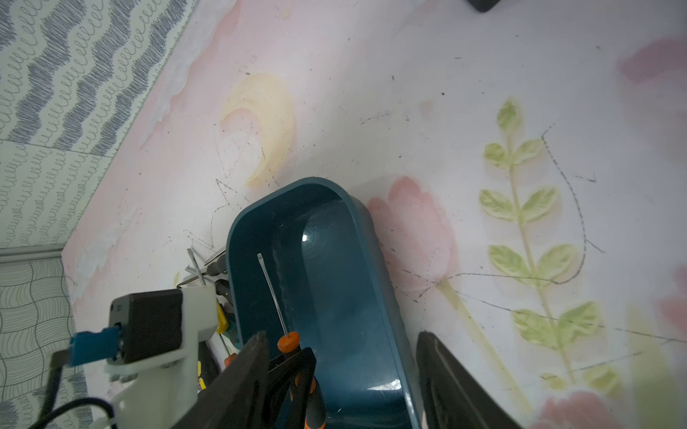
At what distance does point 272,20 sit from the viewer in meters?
0.333

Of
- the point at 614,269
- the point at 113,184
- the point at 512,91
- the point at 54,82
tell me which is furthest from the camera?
the point at 113,184

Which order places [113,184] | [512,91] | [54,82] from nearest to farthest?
1. [512,91]
2. [54,82]
3. [113,184]

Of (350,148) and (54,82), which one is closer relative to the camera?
(350,148)

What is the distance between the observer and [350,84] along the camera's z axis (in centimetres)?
27.3

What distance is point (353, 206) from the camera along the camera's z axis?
0.647ft

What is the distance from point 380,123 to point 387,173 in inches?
1.96

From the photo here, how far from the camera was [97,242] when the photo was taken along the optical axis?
60.4 cm

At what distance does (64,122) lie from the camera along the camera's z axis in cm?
48.1

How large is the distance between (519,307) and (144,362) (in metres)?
0.274

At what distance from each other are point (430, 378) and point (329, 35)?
1.070ft

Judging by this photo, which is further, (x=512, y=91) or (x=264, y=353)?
(x=512, y=91)

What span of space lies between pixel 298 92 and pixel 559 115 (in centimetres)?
26.4

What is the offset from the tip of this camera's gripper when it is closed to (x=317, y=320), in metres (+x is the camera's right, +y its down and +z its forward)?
(-0.027, 0.070, 0.187)

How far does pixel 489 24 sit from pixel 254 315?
0.348 meters

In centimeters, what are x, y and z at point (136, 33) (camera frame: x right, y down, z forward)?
(-35.9, -29.0, 42.1)

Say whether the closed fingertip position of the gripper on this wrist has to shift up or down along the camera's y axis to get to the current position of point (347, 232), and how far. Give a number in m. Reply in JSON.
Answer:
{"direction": "up", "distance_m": 0.027}

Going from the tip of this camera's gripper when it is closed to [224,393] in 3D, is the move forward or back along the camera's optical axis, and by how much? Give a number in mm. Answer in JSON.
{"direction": "back", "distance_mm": 28}

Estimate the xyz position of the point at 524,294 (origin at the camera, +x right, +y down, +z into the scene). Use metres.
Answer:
(0.148, 0.063, 0.194)

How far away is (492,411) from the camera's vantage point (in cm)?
5.6

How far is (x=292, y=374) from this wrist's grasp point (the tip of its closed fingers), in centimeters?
12.9

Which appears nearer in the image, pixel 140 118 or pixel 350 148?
pixel 350 148

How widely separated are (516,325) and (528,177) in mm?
112

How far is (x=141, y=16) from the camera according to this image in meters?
0.406

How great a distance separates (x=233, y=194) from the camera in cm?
36.4

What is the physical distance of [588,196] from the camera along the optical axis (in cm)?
17.6

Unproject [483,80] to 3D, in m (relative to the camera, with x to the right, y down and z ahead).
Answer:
(0.125, -0.106, 0.210)
